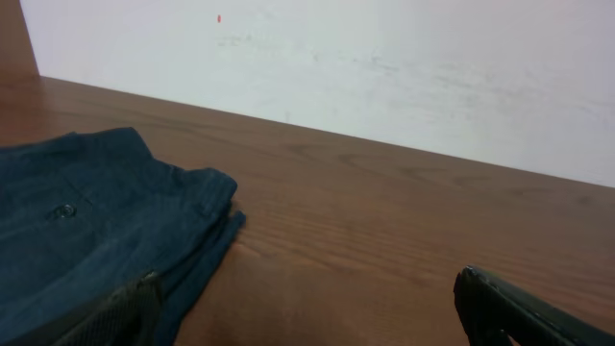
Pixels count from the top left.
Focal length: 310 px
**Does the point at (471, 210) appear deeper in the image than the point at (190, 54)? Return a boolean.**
False

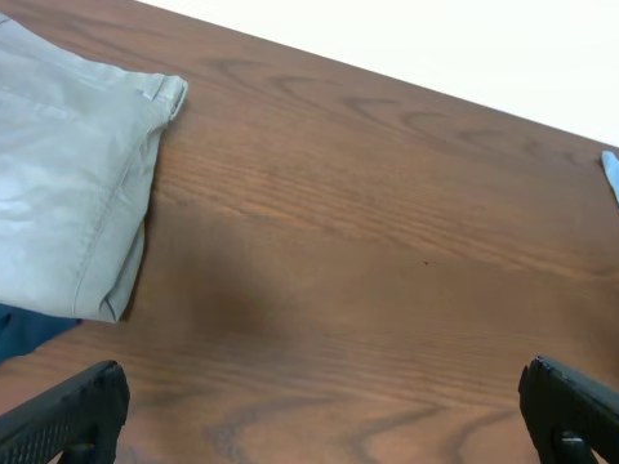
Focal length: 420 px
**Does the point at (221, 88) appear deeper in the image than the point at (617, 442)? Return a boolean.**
True

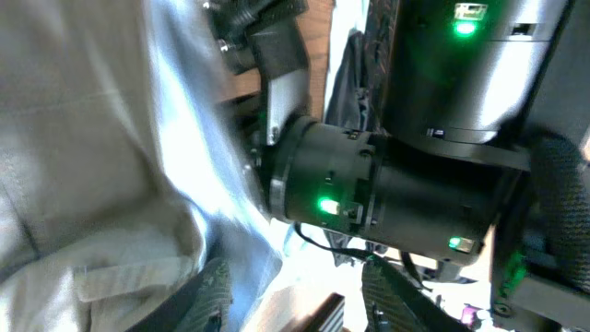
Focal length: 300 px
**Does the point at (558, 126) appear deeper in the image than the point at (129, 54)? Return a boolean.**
False

